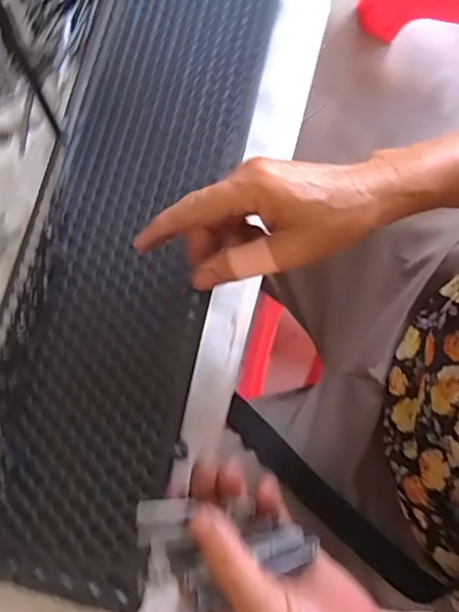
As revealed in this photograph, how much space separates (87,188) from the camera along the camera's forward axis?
34.9 cm

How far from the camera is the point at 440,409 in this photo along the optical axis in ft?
1.215

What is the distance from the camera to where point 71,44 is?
16.48 inches

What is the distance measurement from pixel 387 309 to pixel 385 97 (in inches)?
34.98

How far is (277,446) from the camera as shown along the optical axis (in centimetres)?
45.8

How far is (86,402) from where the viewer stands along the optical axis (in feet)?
1.081

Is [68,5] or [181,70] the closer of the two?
[181,70]

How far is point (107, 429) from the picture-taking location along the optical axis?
32.6 centimetres

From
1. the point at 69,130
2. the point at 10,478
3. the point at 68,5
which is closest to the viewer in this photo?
the point at 10,478

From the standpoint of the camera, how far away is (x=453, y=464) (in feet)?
1.215

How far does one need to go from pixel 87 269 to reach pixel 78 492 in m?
0.145

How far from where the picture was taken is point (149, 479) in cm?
32.1

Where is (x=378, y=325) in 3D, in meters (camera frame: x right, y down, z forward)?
(0.134, 0.015, 0.463)

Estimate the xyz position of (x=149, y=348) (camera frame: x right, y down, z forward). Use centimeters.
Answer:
(-5.6, 2.7, 33.4)

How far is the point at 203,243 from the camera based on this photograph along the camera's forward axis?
0.994 ft

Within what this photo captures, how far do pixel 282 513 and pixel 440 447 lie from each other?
146 mm

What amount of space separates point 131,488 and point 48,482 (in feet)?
0.175

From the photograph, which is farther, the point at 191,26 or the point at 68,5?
the point at 68,5

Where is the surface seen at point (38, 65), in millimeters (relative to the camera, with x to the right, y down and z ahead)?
(-179, -225, 416)

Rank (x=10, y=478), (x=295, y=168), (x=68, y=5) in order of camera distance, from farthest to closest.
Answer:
(x=68, y=5) > (x=10, y=478) > (x=295, y=168)

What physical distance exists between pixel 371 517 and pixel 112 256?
288mm

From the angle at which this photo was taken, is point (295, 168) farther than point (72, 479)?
No

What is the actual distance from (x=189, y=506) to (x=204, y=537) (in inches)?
0.66
